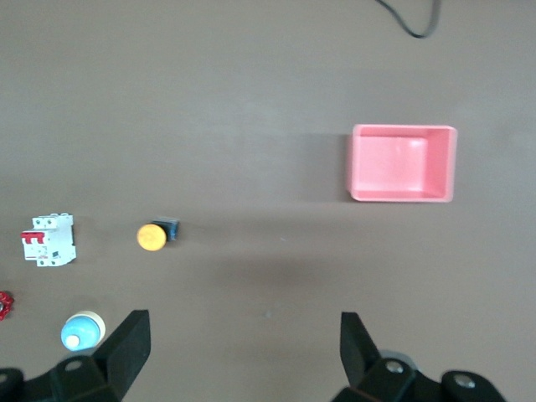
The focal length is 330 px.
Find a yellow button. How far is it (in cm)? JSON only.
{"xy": [152, 234], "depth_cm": 45.8}
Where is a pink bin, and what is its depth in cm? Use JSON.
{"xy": [399, 163], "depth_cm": 53.4}
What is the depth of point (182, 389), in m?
0.574
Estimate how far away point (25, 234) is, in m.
0.478
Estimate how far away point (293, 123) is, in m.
0.527
